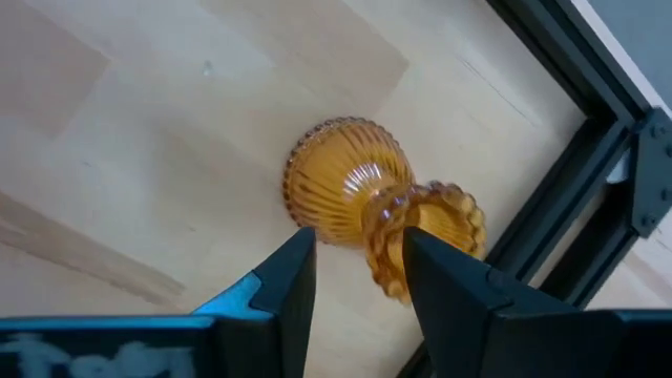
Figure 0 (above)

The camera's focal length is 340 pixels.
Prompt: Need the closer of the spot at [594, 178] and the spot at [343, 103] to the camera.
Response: The spot at [343, 103]

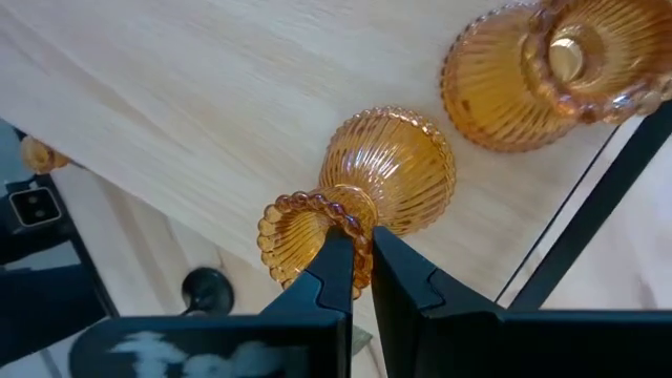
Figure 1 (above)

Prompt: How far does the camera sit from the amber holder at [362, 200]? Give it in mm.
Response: 118 mm

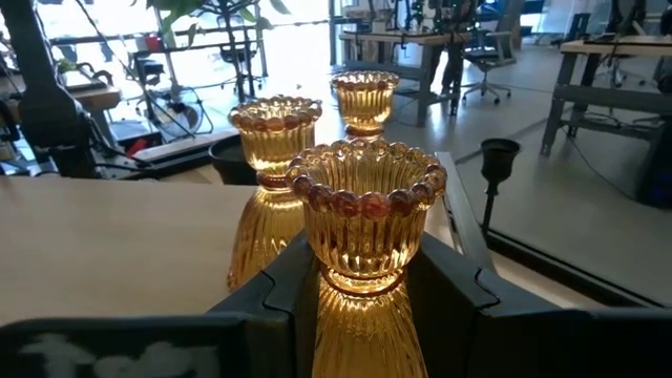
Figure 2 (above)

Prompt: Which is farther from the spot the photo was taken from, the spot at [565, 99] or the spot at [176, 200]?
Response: The spot at [565, 99]

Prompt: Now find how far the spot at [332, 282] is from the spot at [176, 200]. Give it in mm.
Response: 217 mm

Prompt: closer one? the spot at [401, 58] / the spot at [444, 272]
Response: The spot at [444, 272]

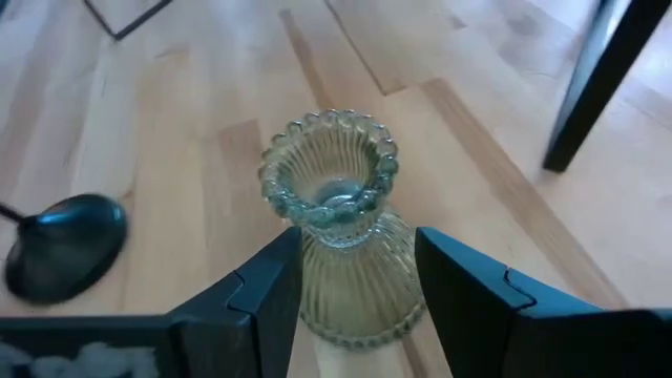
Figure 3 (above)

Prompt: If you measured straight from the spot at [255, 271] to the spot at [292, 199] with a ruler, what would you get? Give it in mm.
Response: 25 mm

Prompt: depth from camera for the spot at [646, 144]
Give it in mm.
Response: 180 mm

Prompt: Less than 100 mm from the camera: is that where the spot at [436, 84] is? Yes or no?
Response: No

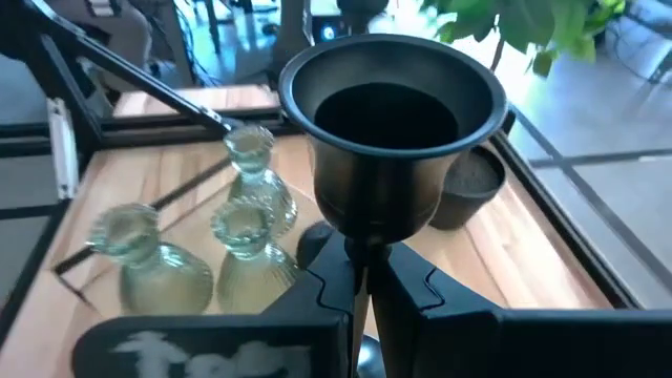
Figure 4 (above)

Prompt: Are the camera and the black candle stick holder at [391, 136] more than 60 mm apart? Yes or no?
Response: Yes

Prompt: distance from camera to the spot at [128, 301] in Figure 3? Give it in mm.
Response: 185 mm

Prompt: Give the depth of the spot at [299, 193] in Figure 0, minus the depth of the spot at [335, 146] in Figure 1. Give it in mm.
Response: 28 mm

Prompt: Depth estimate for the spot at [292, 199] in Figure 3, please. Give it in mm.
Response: 94 mm

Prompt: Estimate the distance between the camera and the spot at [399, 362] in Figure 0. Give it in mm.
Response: 228 mm

